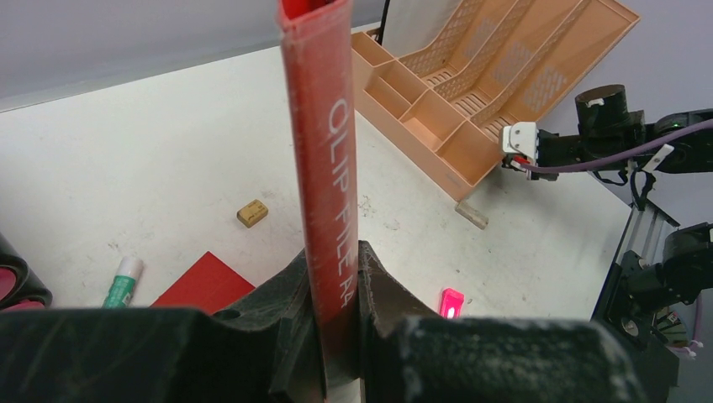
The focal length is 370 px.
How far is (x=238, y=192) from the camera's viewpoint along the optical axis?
0.468 meters

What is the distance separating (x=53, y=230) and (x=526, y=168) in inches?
23.64

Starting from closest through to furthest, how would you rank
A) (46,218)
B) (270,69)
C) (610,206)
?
(46,218)
(270,69)
(610,206)

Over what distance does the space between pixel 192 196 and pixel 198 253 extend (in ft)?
0.261

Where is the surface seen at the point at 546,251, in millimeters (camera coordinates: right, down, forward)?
(317, 75, 598)

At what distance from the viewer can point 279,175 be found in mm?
506

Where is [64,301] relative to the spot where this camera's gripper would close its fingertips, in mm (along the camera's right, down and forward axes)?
(-267, 73, 187)

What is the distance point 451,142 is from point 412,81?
0.129 m

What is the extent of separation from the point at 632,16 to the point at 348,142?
0.760 m

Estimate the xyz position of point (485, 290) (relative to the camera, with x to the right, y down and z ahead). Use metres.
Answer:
(0.184, 0.120, 0.510)

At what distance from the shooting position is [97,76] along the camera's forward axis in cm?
50.2

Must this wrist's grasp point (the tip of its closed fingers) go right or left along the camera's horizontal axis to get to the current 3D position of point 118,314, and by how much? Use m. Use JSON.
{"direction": "left", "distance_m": 0.017}

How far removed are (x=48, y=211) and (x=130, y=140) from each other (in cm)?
12.6

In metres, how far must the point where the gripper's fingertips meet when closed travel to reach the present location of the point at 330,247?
0.068

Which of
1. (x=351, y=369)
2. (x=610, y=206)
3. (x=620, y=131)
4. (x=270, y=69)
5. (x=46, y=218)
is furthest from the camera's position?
(x=610, y=206)

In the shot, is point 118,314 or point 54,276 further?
point 54,276

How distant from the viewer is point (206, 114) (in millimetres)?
526

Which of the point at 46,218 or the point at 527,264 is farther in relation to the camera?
the point at 527,264

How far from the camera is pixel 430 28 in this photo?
760mm

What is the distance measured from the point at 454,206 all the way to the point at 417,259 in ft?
0.439

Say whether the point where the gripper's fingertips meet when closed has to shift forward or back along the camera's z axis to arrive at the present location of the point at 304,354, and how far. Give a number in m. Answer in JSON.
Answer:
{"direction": "back", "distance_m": 0.068}

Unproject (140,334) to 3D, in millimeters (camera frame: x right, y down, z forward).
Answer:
(-19, 12, 33)

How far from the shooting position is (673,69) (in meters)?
0.672

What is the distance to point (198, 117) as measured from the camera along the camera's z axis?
0.516 m

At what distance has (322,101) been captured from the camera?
0.063m

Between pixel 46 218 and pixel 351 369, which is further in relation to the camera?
pixel 46 218

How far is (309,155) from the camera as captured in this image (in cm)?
6.8
